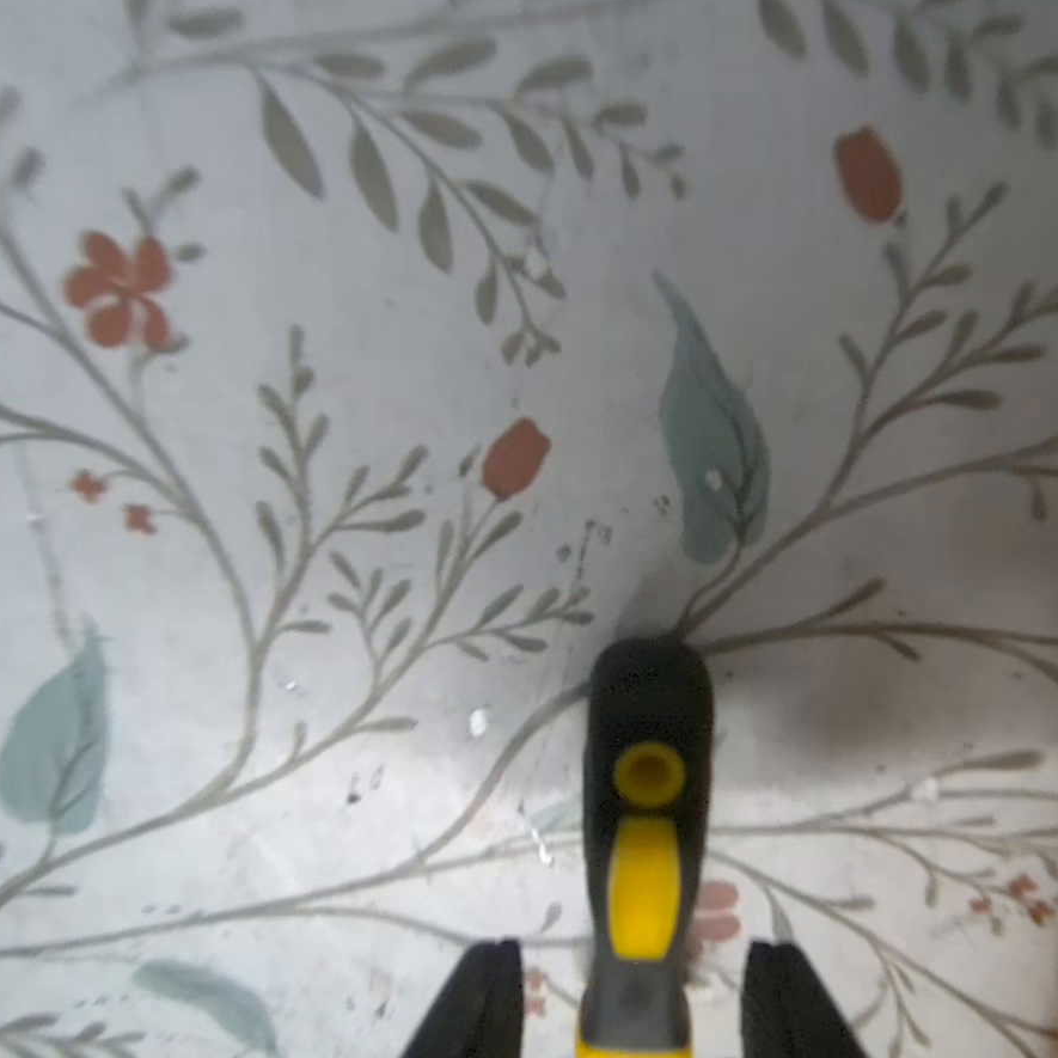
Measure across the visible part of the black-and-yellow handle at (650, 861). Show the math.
Real size ≈ 1.4 cm
Endpoints: (585, 858), (701, 864)
Size in pixels = √((701 − 585)² + (864 − 858)²) = 116 px
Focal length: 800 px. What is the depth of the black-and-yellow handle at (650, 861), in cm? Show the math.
Distance from the camera = focal length × real size ÷ size in pixels = 800 × 1.4 ÷ 116 = 9.7 cm
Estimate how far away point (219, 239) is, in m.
0.092
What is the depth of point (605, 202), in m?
0.091
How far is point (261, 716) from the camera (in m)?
0.109
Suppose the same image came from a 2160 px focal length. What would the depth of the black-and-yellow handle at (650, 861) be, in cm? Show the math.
Distance from the camera = focal length × real size ÷ size in pixels = 2160 × 1.4 ÷ 116 = 26.1 cm
